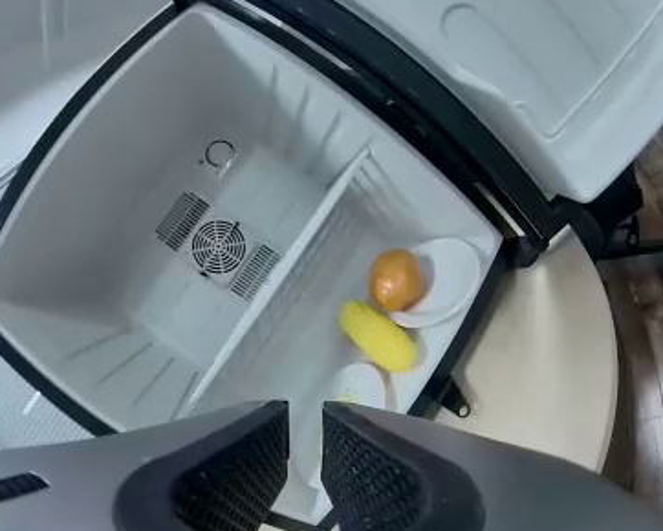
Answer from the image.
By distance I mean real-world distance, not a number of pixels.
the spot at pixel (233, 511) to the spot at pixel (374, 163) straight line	30.7 centimeters
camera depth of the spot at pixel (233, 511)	6.6 centimeters
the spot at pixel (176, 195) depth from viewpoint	37.4 centimeters
